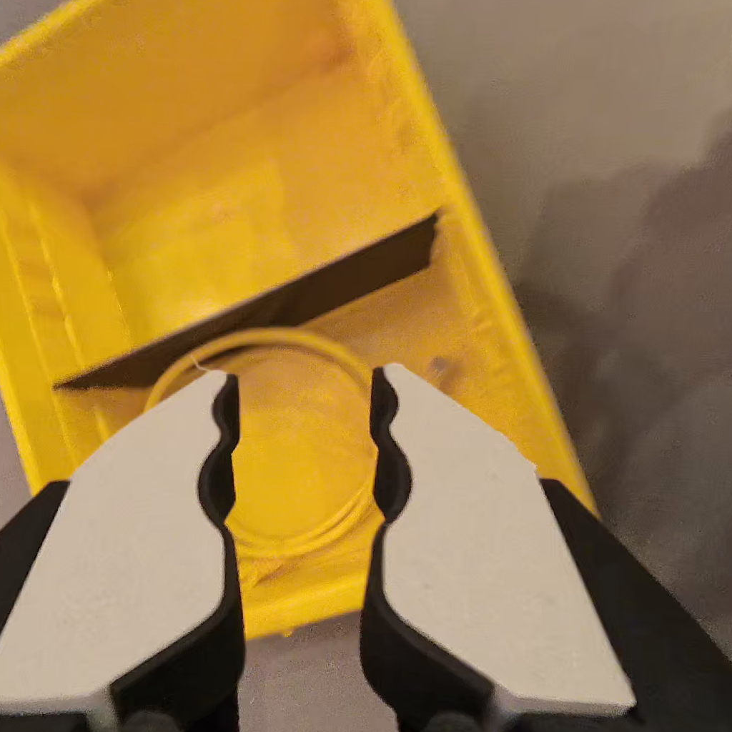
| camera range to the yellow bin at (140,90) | 0.30 m |
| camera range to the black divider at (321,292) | 0.28 m |
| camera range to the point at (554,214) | 0.32 m |
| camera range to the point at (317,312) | 0.32 m |
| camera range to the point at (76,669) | 0.06 m |
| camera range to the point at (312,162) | 0.34 m |
